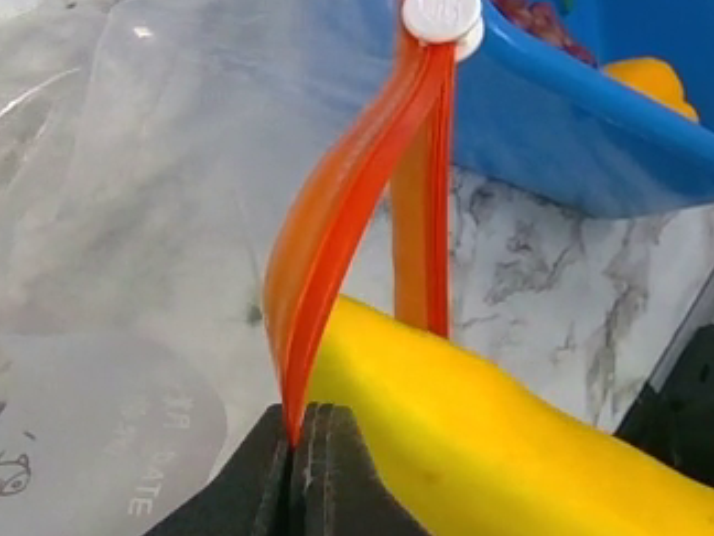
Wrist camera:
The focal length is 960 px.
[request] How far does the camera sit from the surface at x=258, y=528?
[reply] 95 millimetres
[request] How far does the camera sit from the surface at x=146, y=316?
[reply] 367 millimetres
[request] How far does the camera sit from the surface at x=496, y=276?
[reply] 516 millimetres
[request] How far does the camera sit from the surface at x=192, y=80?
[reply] 409 millimetres
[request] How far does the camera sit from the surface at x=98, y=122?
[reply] 378 millimetres
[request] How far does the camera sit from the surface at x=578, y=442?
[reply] 159 millimetres
